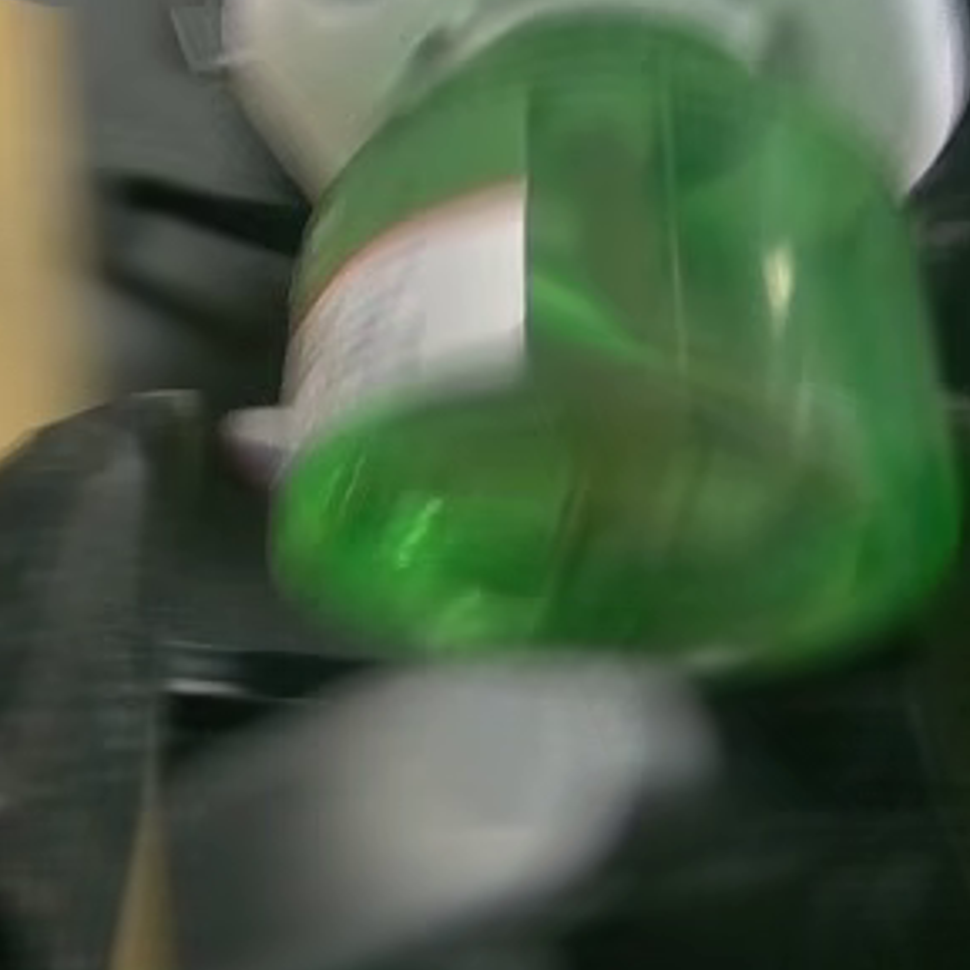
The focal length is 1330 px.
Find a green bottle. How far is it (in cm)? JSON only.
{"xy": [498, 344], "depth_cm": 7.2}
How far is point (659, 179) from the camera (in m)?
0.075
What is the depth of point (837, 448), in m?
0.073
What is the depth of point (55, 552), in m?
0.074
